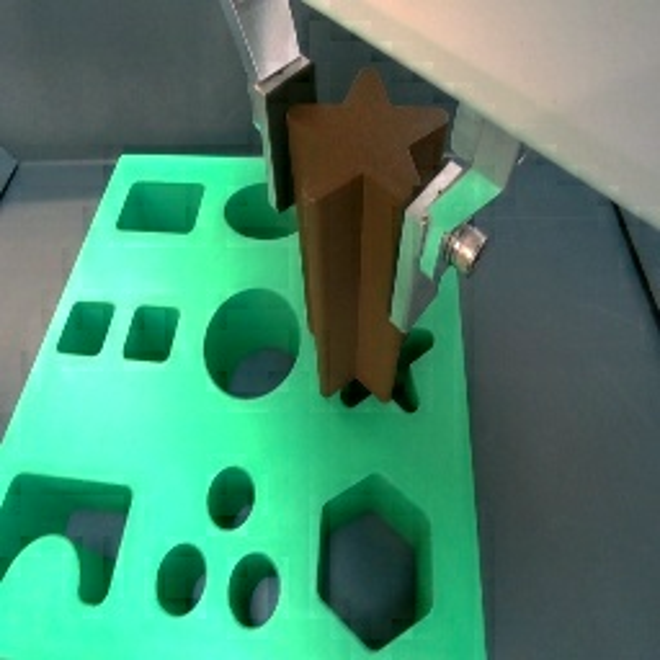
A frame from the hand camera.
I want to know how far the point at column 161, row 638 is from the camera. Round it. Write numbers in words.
sixteen centimetres

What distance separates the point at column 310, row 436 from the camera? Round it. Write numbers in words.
nineteen centimetres

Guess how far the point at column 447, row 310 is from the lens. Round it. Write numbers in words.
twenty-two centimetres

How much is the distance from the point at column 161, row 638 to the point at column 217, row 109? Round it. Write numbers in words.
twenty-nine centimetres

